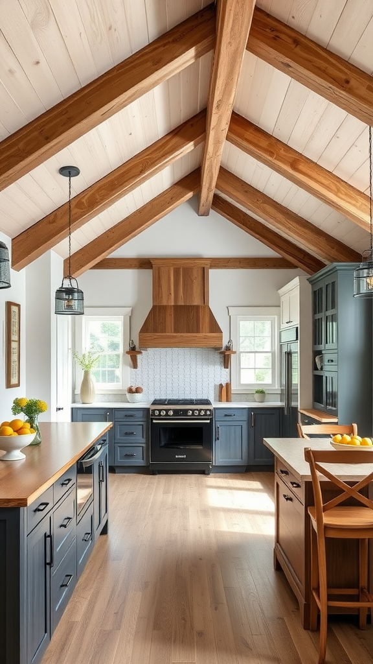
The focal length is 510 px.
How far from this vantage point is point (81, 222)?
4805 millimetres

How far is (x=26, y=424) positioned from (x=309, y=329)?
3.94 metres

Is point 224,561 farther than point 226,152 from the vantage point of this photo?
No

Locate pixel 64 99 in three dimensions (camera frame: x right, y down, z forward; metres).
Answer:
(-0.78, -1.49, 3.26)

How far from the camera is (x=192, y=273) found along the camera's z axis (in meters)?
6.82

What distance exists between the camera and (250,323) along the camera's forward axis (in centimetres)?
723

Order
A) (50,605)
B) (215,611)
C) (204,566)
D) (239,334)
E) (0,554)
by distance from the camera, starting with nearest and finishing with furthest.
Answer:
(0,554), (50,605), (215,611), (204,566), (239,334)

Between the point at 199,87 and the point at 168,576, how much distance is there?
373 cm

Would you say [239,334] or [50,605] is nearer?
[50,605]

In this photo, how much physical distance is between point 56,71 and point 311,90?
1.66 m

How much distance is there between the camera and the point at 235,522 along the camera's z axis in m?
4.60

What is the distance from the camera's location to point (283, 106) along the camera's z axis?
3.88 meters

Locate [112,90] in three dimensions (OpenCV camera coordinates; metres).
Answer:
(-0.47, -1.52, 3.21)

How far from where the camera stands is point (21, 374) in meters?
5.23

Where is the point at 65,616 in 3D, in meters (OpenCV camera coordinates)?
(-0.71, 1.65, 2.96)

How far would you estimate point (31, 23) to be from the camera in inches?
100.0

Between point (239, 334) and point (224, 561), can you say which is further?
point (239, 334)

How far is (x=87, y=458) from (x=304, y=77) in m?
2.81

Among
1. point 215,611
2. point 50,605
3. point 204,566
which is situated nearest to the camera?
point 50,605

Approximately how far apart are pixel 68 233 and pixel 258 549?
3230 mm

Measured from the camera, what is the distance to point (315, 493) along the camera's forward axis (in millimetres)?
2531

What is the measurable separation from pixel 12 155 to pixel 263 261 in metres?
4.45

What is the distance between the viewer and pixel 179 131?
184 inches
